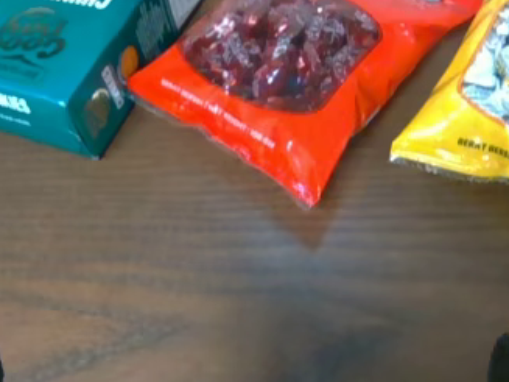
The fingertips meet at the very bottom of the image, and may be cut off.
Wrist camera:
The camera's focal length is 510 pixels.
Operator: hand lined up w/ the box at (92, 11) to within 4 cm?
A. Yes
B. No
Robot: B
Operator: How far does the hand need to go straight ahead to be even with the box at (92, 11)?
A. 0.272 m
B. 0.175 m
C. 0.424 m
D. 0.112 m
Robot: B
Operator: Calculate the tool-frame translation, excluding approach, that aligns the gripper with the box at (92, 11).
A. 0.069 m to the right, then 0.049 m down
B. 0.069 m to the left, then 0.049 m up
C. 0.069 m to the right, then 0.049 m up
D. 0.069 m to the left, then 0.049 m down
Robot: B
